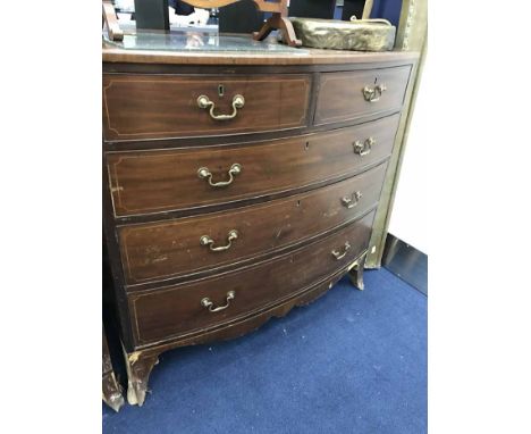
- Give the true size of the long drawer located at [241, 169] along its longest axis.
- around 91 centimetres
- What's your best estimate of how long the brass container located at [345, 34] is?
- About 36 centimetres.
